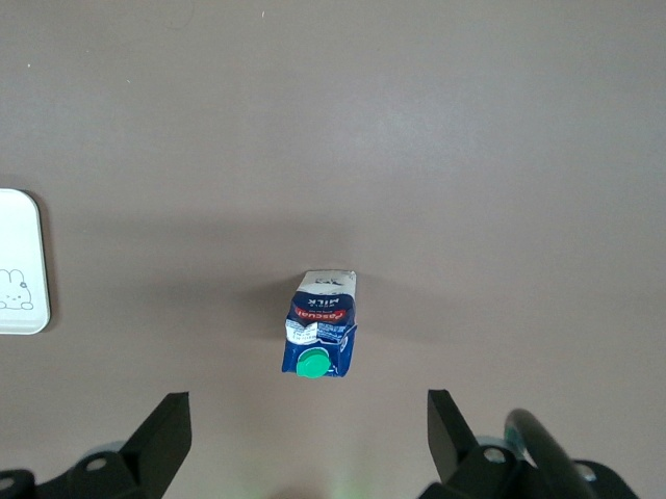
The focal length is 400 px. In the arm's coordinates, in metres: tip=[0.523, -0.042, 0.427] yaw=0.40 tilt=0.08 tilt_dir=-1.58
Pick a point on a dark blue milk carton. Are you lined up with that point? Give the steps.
Dark blue milk carton: pixel (319, 324)
Going straight down, the gripper lands at: (334, 236)
Gap right in the image ~ -0.010 m
Gap up in the image ~ -0.059 m
Image right, in the arm's axes = (cos(yaw), sin(yaw)) = (cos(0.40), sin(0.40)) = (0.921, 0.389)
Image up, in the arm's axes = (-sin(yaw), cos(yaw)) = (-0.389, 0.921)
Move = gap right * image right + gap up * image up = -0.010 * (0.921, 0.389) + (-0.059) * (-0.389, 0.921) = (0.014, -0.058) m
Target = tip + move = (0.523, -0.042) + (0.014, -0.058) = (0.537, -0.100) m
Length of the move = sqrt(0.014**2 + (-0.058)**2) = 0.060 m
Lined up (within 0.02 m)? 0.060 >= 0.02, so no
